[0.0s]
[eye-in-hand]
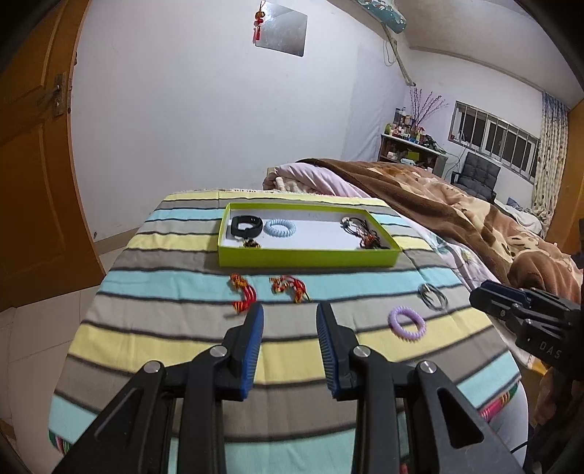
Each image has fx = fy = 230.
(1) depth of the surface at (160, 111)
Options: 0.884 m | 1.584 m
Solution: 0.884 m
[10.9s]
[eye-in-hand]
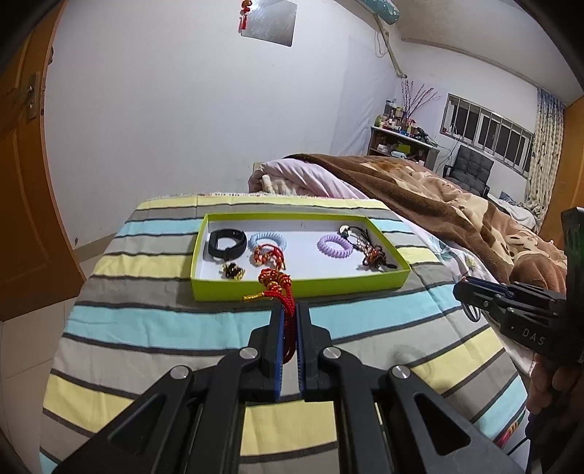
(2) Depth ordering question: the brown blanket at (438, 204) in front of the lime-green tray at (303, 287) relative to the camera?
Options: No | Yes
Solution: No
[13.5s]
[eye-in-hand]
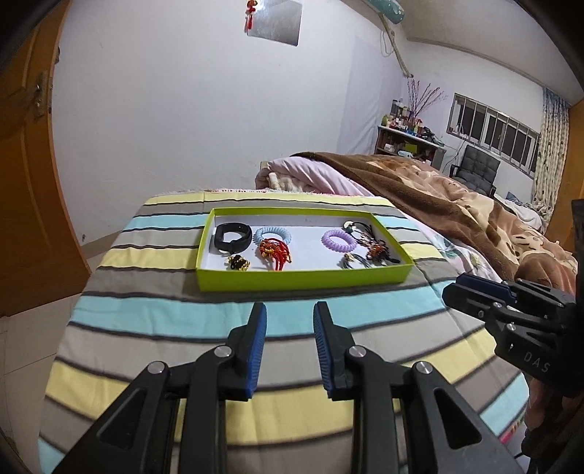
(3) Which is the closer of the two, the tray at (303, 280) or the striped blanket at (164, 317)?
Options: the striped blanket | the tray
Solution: the striped blanket
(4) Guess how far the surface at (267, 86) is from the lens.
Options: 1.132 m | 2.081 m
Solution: 1.132 m
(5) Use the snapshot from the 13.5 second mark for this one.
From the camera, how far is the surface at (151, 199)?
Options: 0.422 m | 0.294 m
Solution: 0.422 m
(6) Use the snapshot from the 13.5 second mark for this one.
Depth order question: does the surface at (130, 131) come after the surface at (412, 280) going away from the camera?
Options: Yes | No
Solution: Yes
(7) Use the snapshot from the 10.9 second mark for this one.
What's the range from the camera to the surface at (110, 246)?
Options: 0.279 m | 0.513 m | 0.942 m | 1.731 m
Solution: 0.279 m
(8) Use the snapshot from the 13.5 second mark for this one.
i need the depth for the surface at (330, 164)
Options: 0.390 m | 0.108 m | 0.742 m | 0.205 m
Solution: 0.742 m
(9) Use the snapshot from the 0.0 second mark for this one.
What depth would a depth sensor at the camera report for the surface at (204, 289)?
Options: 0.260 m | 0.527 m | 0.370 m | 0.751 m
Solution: 0.260 m
